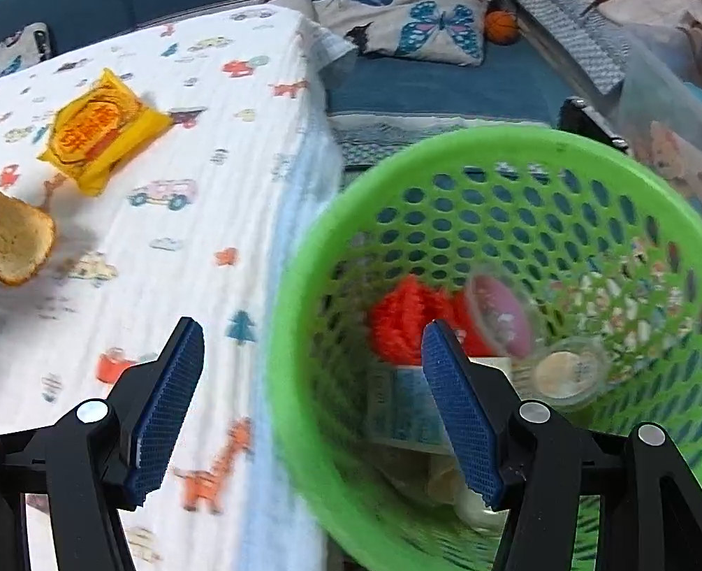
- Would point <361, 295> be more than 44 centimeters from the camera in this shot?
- Nope.
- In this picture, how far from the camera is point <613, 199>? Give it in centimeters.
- Approximately 24.9 centimeters.
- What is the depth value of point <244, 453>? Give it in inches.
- Approximately 6.6 inches.
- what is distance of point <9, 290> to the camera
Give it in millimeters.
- Approximately 218 millimeters.
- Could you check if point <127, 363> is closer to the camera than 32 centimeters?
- Yep.
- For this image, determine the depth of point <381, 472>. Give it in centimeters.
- Approximately 32.4 centimeters.
